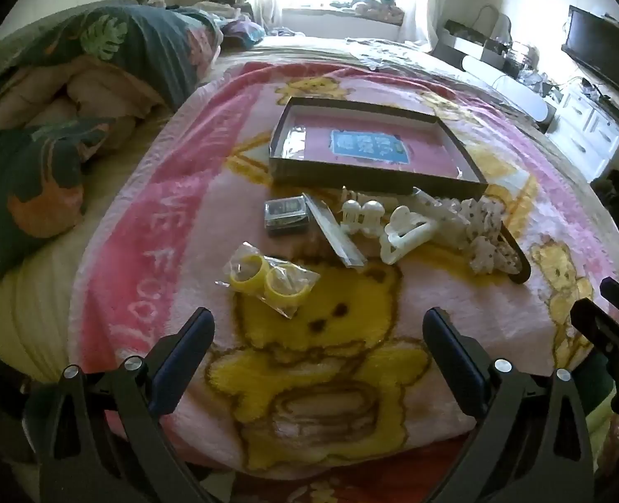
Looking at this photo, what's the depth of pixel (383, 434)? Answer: 0.165 m
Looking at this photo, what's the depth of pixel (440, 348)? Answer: 0.090 m
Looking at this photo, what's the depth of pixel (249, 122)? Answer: 0.420 m
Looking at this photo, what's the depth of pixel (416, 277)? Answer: 0.229 m
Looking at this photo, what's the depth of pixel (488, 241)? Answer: 0.227 m
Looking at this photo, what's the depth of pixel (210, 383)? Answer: 0.171 m
